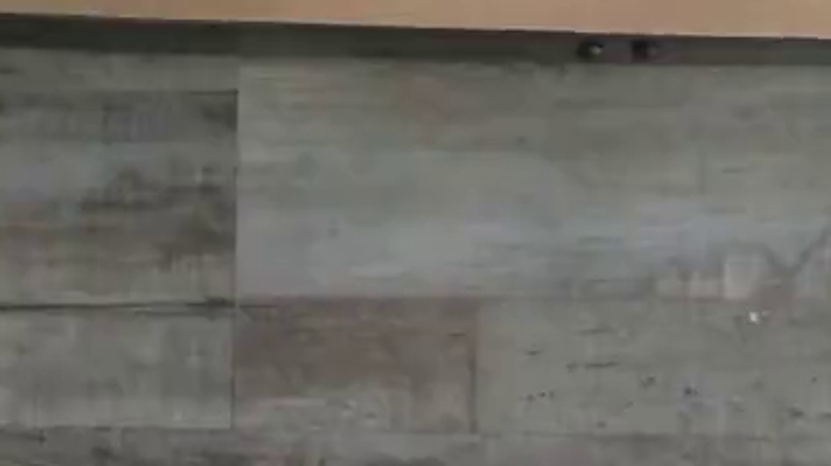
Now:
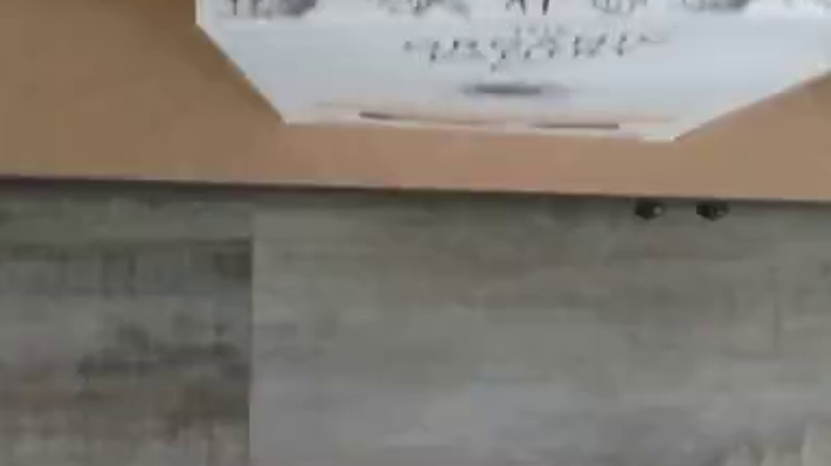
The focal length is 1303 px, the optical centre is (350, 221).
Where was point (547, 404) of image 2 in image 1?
[501, 235]
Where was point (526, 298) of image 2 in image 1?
[482, 142]
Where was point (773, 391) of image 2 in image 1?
[699, 222]
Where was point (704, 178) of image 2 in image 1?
[637, 15]
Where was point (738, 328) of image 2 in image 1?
[669, 167]
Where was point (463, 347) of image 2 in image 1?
[426, 186]
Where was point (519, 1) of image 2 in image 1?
out of view
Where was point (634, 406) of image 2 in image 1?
[577, 236]
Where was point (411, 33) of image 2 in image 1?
out of view
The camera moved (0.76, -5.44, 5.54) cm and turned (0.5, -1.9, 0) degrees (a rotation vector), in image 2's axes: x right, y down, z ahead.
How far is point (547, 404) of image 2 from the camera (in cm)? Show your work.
Match in image 1: (501, 235)
Lens distortion: small
Corrected for the turn = (501, 235) rotated by (-0.5, 1.9, 0) degrees = (545, 246)
Shift in y = 246 - 404 = -158 px
Pixels from centre = 246 - 221 = 25 px
Depth = (focal length * move down - pixels from centre * move ahead) / shift = (1303 * (-5.44) - 25 * 5.54) / (-158) = (-7088.32 - 138.5) / (-158) = -7226.82 / (-158) = 45.7 cm
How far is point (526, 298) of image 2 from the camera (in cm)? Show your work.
Match in image 1: (482, 142)
Lens distortion: small
Corrected for the turn = (482, 142) rotated by (-0.5, 1.9, 0) degrees = (526, 153)
Shift in y = 153 - 298 = -145 px
Pixels from centre = 153 - 221 = -68 px
Depth = (focal length * move down - pixels from centre * move ahead) / shift = (1303 * (-5.44) - (-68) * 5.54) / (-145) = (-7088.32 - (-376.72)) / (-145) = -6711.6 / (-145) = 46.3 cm
